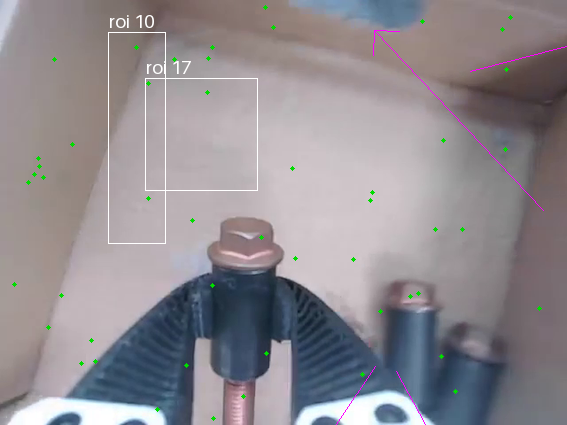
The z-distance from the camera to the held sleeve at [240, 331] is 0.114 meters.
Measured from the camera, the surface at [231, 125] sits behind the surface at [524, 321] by 0.029 meters.
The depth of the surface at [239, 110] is 0.186 meters.
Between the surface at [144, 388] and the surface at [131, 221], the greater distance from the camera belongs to the surface at [131, 221].
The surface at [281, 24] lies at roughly 0.176 meters from the camera.
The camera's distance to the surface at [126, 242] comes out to 0.184 meters.
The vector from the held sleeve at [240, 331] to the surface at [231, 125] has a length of 0.104 meters.
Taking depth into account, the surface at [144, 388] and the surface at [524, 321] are 0.143 meters apart.
